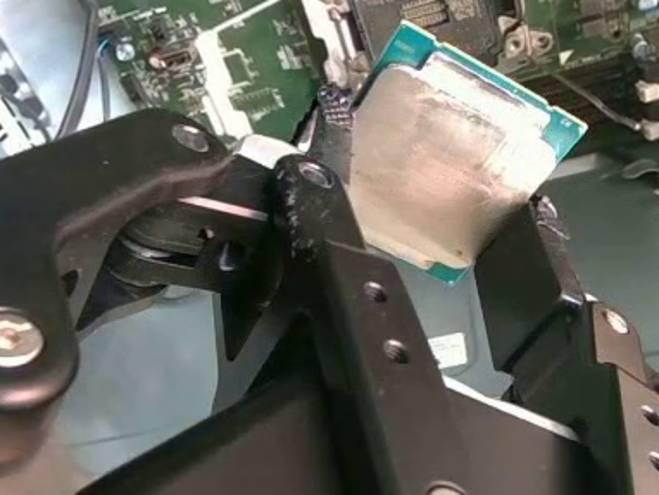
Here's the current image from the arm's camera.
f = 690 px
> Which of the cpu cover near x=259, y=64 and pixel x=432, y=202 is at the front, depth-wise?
pixel x=432, y=202
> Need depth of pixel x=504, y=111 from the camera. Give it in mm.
~136 mm
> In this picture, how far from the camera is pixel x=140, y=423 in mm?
~291 mm
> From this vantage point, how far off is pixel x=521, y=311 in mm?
~131 mm
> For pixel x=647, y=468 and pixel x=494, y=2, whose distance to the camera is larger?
pixel x=494, y=2
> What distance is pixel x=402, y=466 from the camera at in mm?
~64 mm
